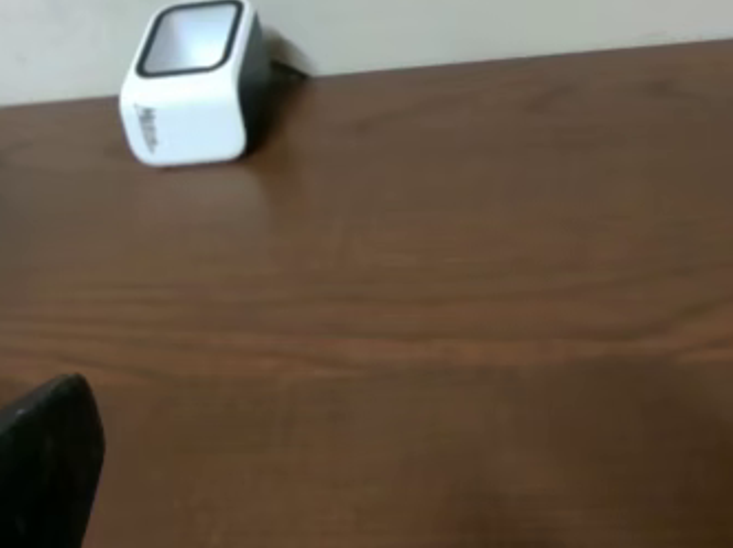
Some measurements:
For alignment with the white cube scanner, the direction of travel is left.
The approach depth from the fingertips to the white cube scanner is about 378 mm.
